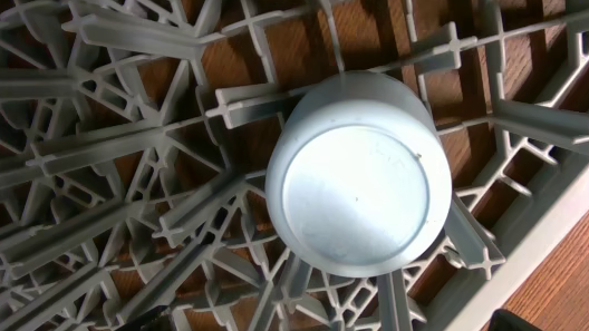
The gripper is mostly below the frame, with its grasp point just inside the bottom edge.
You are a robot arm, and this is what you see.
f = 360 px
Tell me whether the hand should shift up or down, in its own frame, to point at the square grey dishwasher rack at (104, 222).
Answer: Down.
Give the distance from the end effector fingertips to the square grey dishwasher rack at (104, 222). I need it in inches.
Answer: 6.7 inches.
